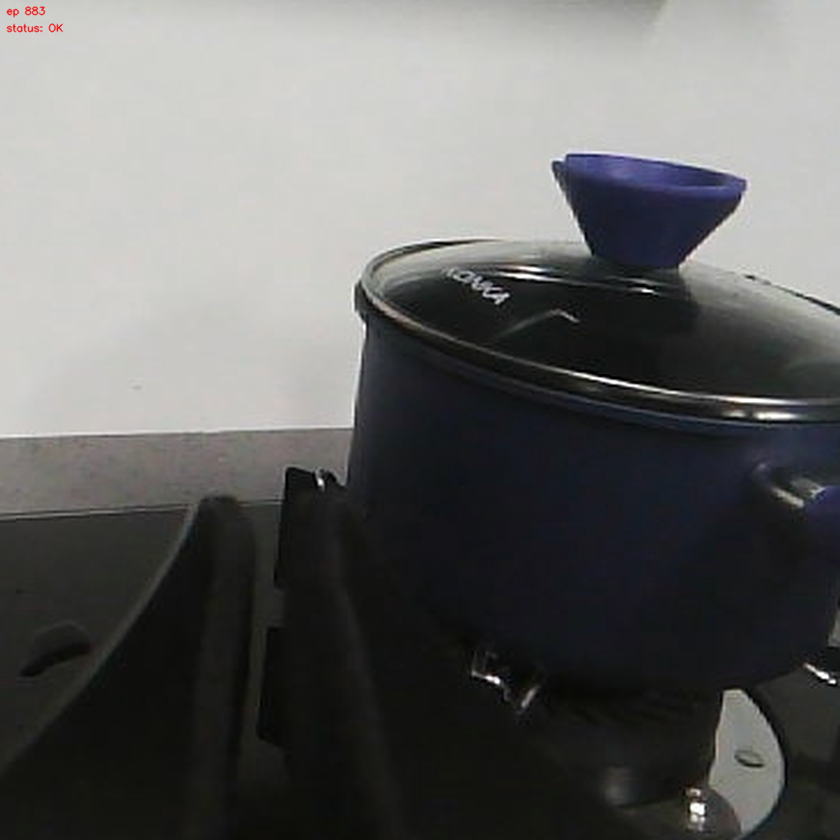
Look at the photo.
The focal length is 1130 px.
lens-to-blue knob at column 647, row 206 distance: 34.2 cm
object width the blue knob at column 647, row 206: 4.6 cm
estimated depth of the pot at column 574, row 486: 30.0 cm
